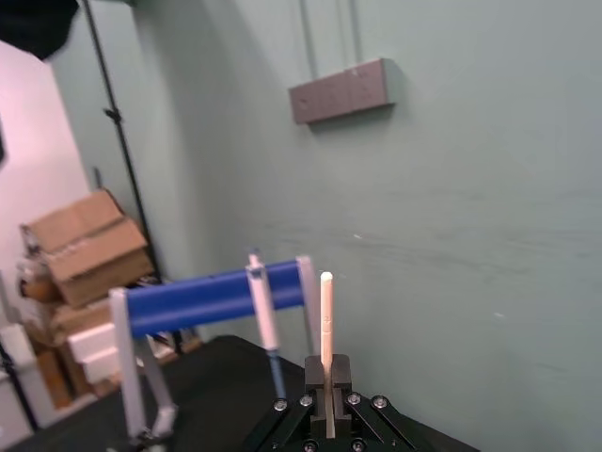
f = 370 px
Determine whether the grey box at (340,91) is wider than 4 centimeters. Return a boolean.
true
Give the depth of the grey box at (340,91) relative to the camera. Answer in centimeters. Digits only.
78.4
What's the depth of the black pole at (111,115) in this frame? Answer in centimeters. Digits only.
103.9
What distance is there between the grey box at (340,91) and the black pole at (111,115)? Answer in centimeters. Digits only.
67.4
